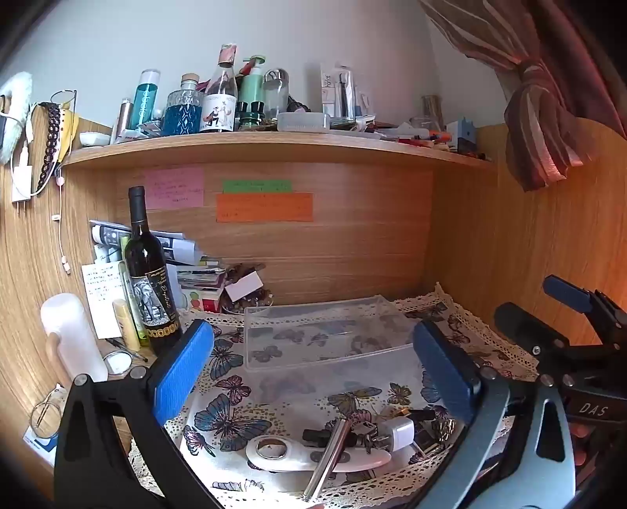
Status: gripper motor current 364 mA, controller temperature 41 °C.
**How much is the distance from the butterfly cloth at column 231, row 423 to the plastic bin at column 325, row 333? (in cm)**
25.7 centimetres.

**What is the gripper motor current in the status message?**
364 mA

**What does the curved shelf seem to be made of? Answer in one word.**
Wood

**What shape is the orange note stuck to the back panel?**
A long rectangle

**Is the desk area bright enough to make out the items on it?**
Yes, the desk area is well lit and its items are easy to make out.

